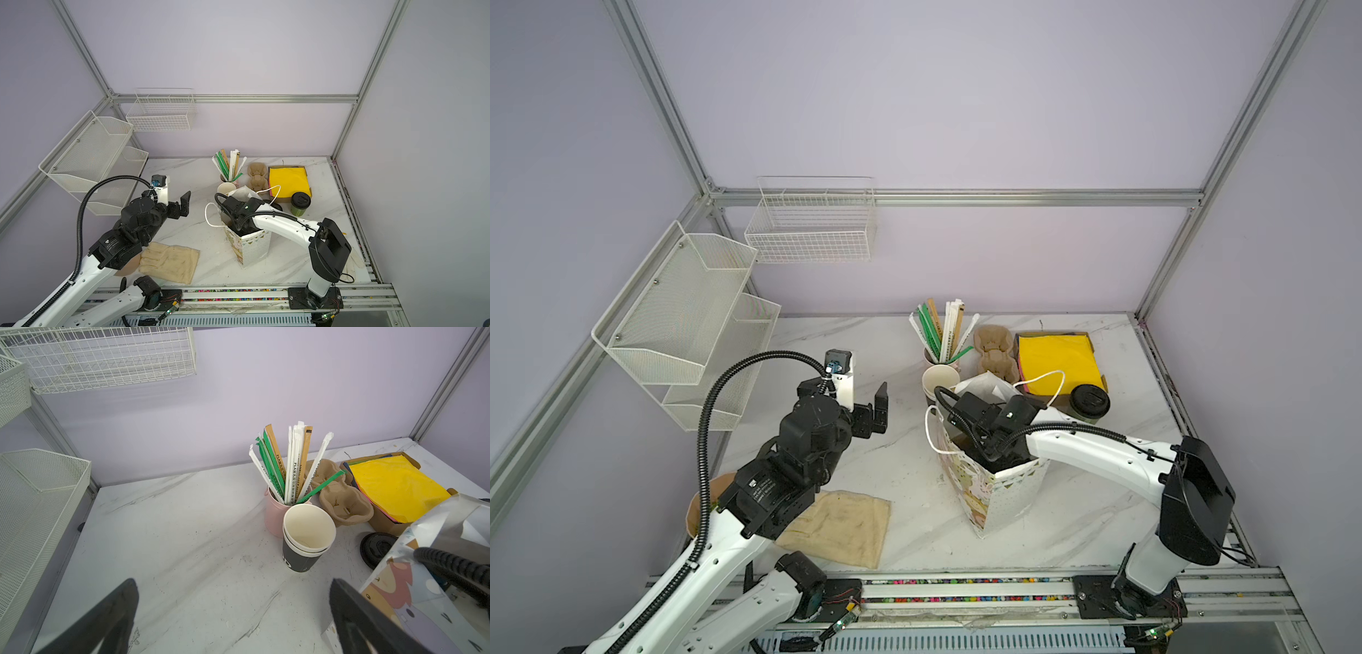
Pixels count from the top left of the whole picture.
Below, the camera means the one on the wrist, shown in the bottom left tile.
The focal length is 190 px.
- the bag at (411, 595) side relative to gripper (left/right): right
- fingertip distance (the loose black lid at (377, 549)) (centimetres): 44
- fingertip approach distance the bag at (411, 595) (centimetres): 3
